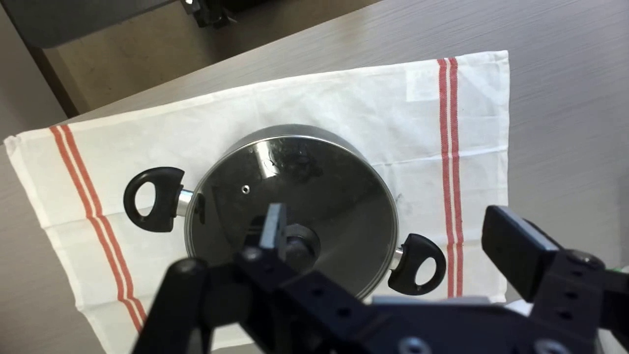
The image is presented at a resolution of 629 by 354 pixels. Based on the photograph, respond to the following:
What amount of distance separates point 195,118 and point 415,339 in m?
0.458

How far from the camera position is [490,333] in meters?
0.086

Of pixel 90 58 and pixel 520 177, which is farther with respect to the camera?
pixel 90 58

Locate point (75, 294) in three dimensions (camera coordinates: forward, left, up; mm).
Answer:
(567, 376, -184)

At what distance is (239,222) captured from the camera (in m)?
0.407

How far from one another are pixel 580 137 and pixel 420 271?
0.976 ft

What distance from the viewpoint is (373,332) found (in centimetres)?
7.6

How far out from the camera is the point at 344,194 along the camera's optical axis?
1.308ft

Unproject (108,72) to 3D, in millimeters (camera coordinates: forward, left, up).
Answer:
(1345, 768, 392)

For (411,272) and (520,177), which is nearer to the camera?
(411,272)

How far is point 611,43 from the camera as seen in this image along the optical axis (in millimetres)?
467

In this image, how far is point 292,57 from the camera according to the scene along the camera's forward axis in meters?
0.460

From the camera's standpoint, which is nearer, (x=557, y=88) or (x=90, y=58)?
(x=557, y=88)

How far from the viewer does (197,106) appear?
0.476 meters

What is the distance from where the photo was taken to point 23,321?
58.3 centimetres

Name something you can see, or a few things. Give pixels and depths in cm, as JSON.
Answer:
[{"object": "striped towel", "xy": [334, 98], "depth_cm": 47.9}, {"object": "knob", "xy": [300, 246], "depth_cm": 36.5}]

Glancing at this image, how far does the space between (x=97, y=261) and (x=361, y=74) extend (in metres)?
0.480

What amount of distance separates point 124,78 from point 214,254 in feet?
3.927
